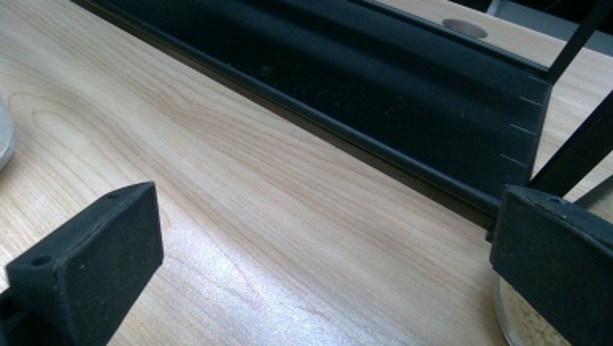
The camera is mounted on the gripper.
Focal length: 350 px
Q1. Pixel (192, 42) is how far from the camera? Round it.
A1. about 30 centimetres

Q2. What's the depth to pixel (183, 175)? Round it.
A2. about 21 centimetres

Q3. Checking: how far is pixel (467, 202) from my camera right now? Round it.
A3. about 22 centimetres

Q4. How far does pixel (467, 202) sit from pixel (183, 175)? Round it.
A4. about 17 centimetres

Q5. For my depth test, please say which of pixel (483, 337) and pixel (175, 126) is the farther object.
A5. pixel (175, 126)

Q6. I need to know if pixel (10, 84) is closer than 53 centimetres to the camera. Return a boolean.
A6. true

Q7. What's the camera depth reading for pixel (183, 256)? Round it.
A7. about 17 centimetres

